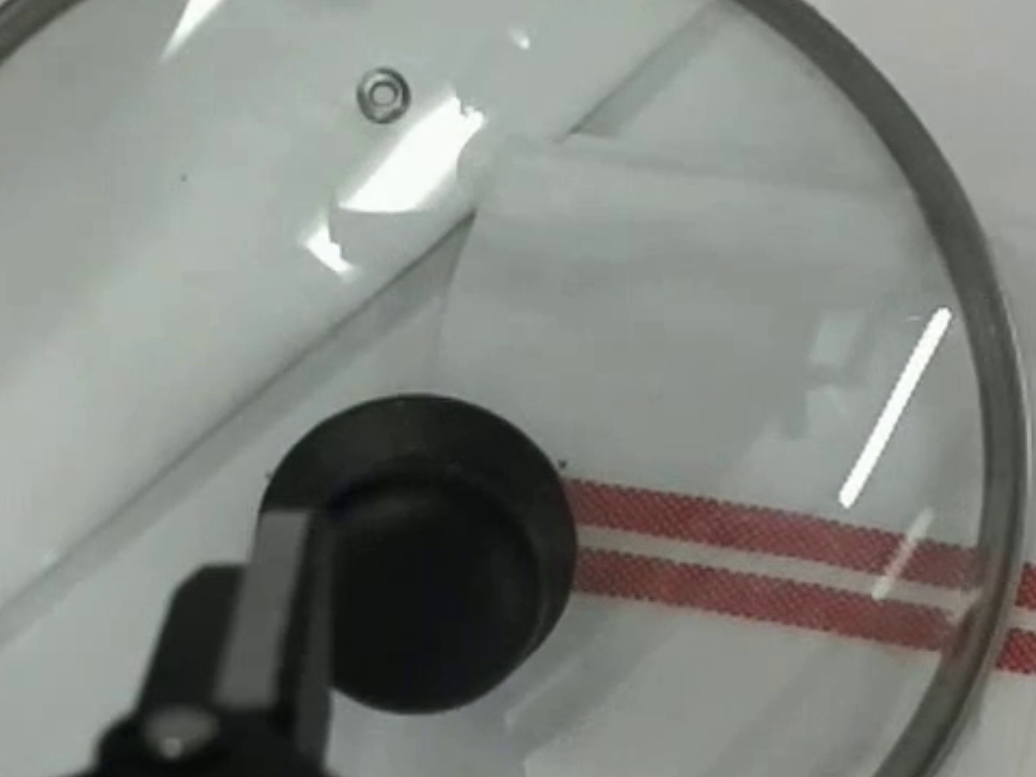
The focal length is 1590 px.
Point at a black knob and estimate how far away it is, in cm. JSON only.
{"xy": [431, 485], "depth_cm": 26.6}
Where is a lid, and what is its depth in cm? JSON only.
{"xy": [403, 135], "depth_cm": 31.2}
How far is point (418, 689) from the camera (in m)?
0.270
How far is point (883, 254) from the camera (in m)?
0.319
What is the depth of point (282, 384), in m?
0.323
